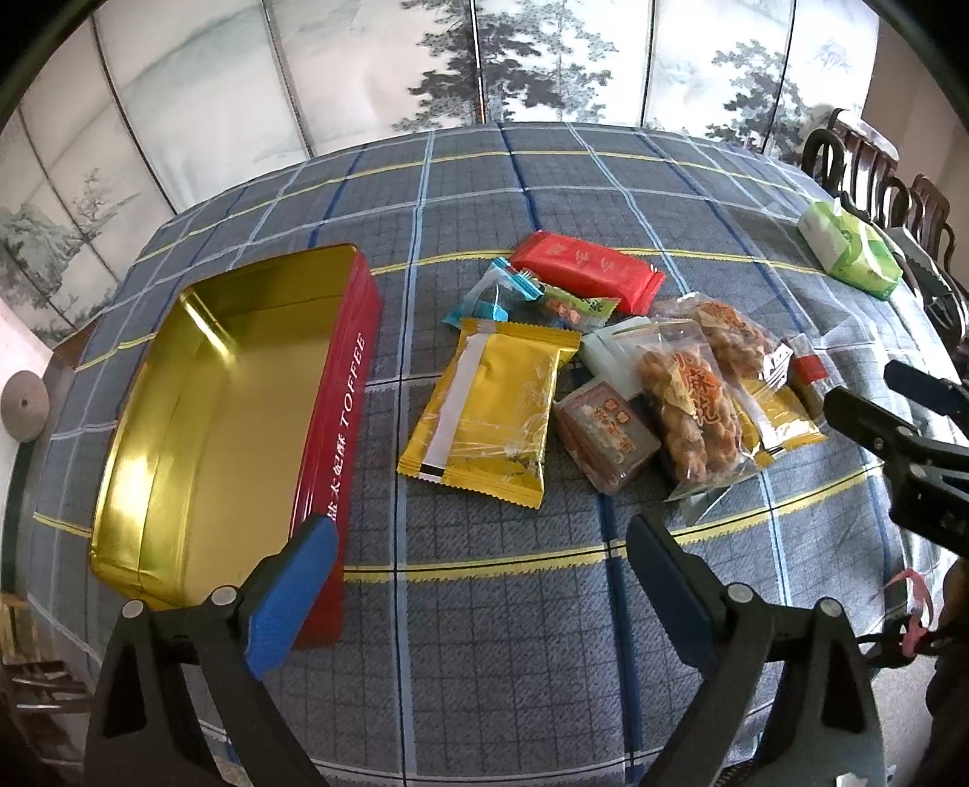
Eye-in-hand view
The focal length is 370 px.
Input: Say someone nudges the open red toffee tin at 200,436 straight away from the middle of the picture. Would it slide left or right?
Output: left
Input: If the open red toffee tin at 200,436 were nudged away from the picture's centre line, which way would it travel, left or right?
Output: left
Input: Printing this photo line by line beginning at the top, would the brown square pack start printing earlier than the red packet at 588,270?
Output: no
